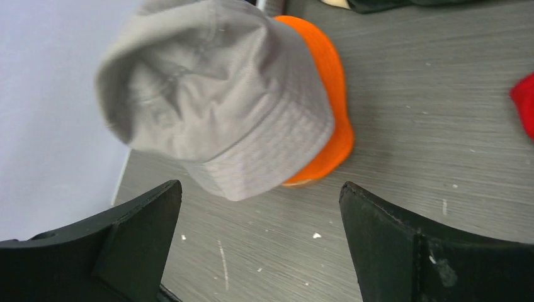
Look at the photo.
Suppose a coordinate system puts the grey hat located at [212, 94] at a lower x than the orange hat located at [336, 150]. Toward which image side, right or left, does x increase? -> right
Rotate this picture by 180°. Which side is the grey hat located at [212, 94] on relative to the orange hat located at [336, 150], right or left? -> right
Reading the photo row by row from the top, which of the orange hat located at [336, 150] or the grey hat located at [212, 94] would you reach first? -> the grey hat
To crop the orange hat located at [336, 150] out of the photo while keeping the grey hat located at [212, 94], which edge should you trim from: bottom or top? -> bottom
